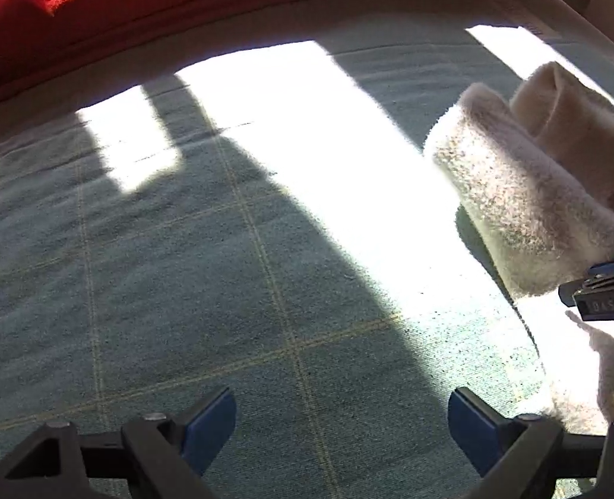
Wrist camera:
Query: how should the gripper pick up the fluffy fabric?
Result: pinch a thick fold of it gently and lift slowly so it doesn't snag or drag.
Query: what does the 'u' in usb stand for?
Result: universal
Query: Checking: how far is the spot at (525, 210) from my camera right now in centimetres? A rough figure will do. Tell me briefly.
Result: Around 30 cm.
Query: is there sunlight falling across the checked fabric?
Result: yes, bright patches of sunlight fall across it.
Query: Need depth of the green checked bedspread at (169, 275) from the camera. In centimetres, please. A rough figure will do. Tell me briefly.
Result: Depth: 37 cm.
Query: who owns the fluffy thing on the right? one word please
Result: unknown
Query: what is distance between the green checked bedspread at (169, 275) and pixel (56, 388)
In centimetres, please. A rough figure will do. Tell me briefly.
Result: Best guess: 14 cm.
